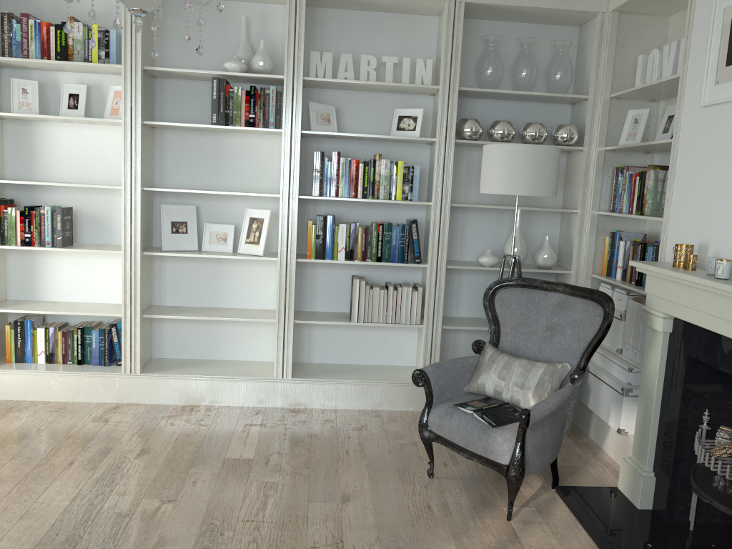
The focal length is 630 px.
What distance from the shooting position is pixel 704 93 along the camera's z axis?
2.89 metres

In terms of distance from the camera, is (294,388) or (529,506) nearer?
(529,506)

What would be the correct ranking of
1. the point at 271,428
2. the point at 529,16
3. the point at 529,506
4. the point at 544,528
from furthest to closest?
the point at 529,16
the point at 271,428
the point at 529,506
the point at 544,528

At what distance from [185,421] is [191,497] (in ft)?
3.16

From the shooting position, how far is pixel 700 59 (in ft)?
9.75

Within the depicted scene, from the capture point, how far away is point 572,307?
3.20 meters

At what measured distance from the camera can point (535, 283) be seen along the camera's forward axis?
3.43 metres

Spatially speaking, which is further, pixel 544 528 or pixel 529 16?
pixel 529 16

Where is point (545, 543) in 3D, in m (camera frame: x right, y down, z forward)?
(0.77, 1.15, 2.72)

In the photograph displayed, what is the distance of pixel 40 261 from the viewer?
432 cm

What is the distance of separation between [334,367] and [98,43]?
2598 millimetres

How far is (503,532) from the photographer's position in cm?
279

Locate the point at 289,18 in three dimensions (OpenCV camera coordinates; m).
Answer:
(-0.47, -1.55, 3.85)

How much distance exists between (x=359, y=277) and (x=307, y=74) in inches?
55.5

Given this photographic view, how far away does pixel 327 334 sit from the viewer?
4.53 meters

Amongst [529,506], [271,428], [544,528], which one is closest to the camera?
[544,528]

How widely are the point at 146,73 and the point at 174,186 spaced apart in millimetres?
735

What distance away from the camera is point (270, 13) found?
419cm

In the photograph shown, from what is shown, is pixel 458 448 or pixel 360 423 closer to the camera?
pixel 458 448

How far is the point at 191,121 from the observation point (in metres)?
4.25

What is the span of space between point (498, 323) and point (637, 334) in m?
0.79

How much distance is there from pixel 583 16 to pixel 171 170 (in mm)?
2891

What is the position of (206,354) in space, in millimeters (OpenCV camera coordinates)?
(-1130, 564, 4485)
